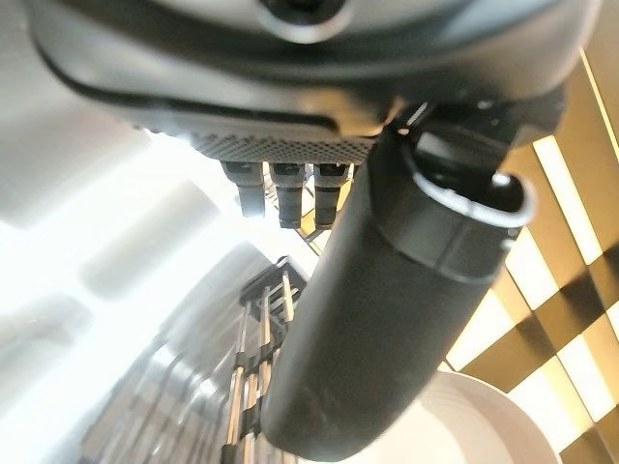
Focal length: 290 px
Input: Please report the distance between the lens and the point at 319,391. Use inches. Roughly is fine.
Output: Roughly 3 inches.
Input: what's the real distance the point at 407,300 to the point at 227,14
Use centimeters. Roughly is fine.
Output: 6 centimeters
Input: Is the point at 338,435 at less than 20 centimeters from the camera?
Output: Yes.
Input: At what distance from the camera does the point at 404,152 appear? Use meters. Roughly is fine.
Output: Looks like 0.05 meters.
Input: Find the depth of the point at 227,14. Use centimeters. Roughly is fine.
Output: It's roughly 4 centimeters from the lens.
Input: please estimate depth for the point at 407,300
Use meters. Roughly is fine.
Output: Close to 0.06 meters.
